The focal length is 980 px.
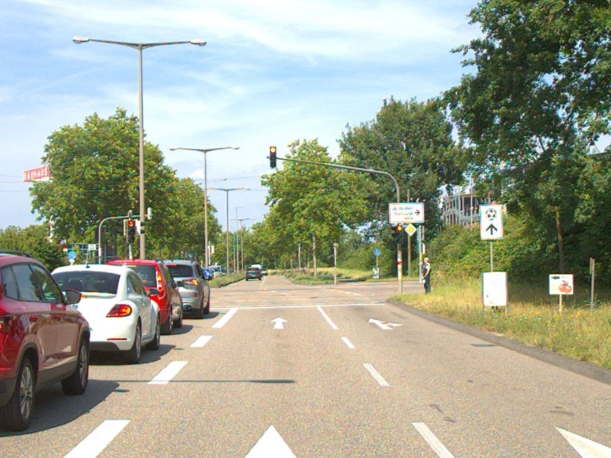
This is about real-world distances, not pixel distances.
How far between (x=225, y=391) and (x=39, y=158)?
68228mm

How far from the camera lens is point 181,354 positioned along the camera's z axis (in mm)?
16891

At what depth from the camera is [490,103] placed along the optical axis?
2939 cm

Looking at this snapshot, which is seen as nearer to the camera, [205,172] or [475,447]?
[475,447]

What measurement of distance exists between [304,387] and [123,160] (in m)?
67.6

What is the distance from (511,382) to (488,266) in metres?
27.5

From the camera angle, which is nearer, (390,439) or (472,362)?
(390,439)

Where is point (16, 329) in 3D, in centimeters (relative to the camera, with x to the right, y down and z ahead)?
(-259, 86, 878)

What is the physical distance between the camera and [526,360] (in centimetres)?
1644

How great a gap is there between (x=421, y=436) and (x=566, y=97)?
745 inches

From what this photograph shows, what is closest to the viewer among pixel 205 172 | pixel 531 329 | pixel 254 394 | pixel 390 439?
pixel 390 439

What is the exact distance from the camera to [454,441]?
862cm

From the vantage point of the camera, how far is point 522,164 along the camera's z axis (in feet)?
97.2

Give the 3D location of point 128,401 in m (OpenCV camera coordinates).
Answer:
(-2.01, 1.87, 11.12)

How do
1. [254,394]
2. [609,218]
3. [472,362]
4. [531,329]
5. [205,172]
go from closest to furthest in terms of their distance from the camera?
[254,394] < [472,362] < [531,329] < [609,218] < [205,172]

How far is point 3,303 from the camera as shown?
8.73 metres

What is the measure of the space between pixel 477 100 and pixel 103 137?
52743 mm

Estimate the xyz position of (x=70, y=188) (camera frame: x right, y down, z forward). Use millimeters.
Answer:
(-18123, -2956, 76009)

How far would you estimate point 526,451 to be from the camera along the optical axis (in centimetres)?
816

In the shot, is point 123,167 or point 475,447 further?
point 123,167

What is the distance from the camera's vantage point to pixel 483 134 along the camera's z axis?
30.2m

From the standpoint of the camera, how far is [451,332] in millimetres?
23010

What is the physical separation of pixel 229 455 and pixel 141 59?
33796mm
